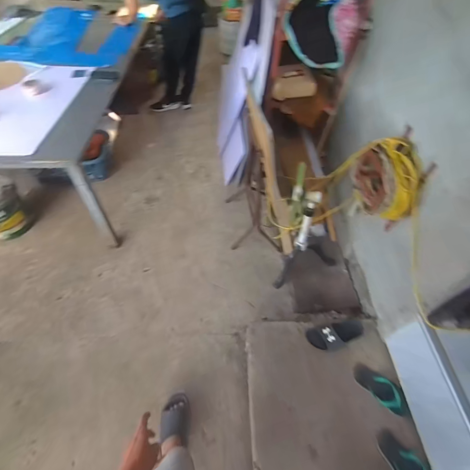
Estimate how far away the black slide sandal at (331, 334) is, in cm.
132.7
